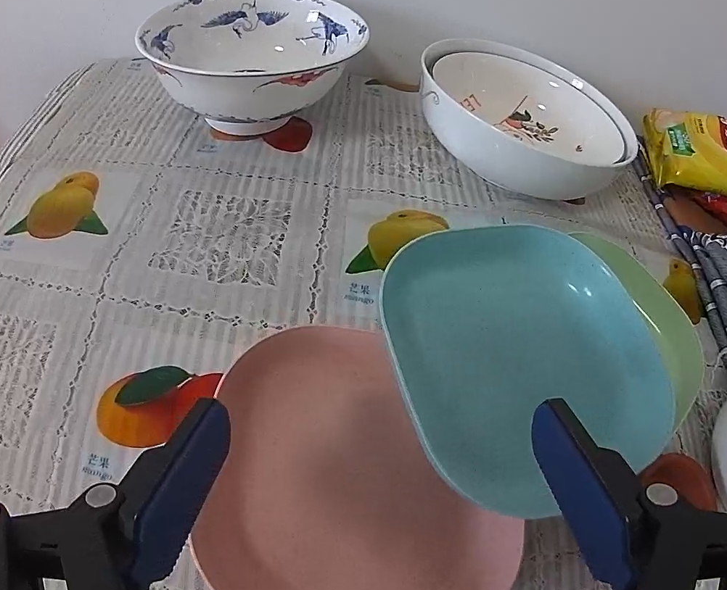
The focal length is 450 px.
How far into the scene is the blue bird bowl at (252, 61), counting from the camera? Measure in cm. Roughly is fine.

36 centimeters.

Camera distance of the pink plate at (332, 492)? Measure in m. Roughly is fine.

0.19 meters.

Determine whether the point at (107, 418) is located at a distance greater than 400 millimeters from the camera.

No.

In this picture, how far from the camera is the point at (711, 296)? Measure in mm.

298 millimeters.

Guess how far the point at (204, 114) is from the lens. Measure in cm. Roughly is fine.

28 centimeters.

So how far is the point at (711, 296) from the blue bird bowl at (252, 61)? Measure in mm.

456 millimeters.

